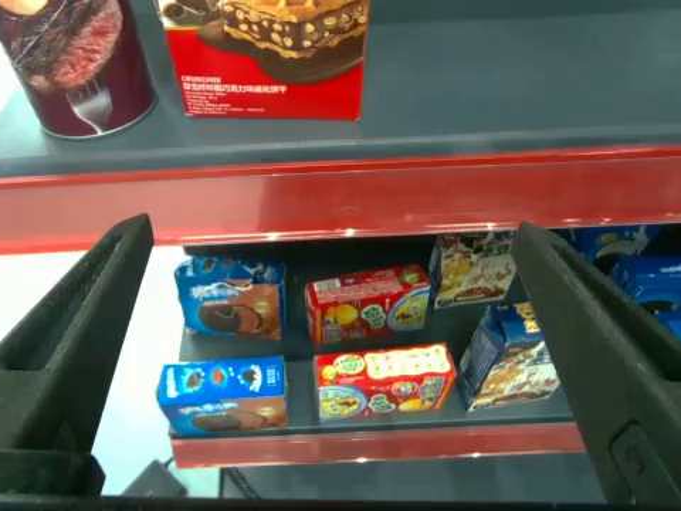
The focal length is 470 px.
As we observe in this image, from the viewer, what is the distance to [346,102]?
0.804ft

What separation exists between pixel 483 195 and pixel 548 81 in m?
0.09

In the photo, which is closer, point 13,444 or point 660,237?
point 13,444

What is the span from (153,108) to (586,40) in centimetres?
27.3

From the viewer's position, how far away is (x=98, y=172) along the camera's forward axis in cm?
22.6

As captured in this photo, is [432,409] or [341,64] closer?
[341,64]

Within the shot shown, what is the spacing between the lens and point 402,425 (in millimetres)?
549

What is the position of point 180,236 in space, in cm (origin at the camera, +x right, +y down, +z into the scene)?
(-8.5, -1.0, 24.1)

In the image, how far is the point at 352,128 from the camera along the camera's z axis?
9.71 inches

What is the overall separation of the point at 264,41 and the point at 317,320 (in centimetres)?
39.9

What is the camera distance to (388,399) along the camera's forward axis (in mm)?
531

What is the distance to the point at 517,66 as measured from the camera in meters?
0.29

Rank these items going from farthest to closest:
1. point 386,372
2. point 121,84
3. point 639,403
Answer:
point 386,372 > point 121,84 > point 639,403

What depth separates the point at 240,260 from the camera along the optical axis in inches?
23.83

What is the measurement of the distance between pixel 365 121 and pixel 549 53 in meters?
0.14

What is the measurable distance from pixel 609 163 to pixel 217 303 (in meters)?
0.46

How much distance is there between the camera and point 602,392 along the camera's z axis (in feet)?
0.32

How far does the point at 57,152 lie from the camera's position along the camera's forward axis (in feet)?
0.74

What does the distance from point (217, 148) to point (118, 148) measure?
0.05 metres

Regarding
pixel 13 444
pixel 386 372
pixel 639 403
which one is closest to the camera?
pixel 13 444

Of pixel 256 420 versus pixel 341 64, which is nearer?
pixel 341 64

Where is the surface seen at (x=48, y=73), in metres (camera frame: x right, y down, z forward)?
(-0.137, -0.086, 0.207)

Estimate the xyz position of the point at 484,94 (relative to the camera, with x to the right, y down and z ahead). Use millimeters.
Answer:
(80, -90, 270)
